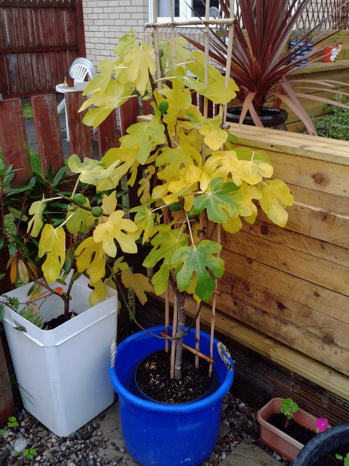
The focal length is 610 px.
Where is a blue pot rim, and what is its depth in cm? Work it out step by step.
Position in the image: (163, 406)
Edges: (109, 369), (224, 395)
Size in pixels = √((224 − 109)² + (395 − 369)²) = 118 px
Actual size ≈ 44.7 cm
Depth = focal length × actual size / size in pixels = 610 × 44.7 / 118 = 231.1 cm
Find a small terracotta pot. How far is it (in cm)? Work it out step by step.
Position in the image: (279, 435)
Edges: (263, 407), (300, 449)
Size in pixels = √((300 − 263)² + (449 − 407)²) = 56 px
Actual size ≈ 24.0 cm
Depth = focal length × actual size / size in pixels = 610 × 24.0 / 56 = 261.4 cm
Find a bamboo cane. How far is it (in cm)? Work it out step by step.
Position in the image: (190, 23)
Edges: (145, 25), (232, 20)
Size in pixels = √((232 − 145)² + (25 − 20)²) = 87 px
Actual size ≈ 29.4 cm
Depth = focal length × actual size / size in pixels = 610 × 29.4 / 87 = 206.1 cm
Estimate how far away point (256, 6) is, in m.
2.60
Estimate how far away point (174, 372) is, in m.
2.52
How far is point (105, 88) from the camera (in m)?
2.01
